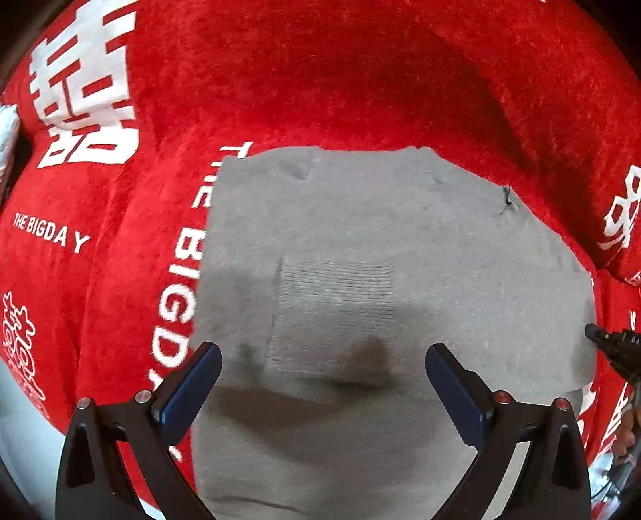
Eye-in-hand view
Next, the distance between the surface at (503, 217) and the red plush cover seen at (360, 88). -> Around 19.3 cm.
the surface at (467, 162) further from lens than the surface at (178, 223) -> Yes.
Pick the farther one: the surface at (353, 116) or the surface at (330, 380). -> Farther: the surface at (353, 116)
